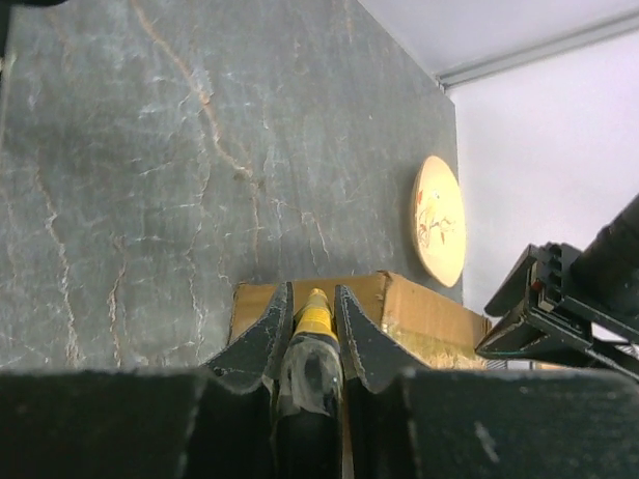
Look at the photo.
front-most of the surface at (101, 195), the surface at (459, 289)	The surface at (101, 195).
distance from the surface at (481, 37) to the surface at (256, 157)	56.0 centimetres.
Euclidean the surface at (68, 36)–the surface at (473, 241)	70.4 centimetres.
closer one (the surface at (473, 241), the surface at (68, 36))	The surface at (68, 36).
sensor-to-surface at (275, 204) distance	36.6 centimetres.
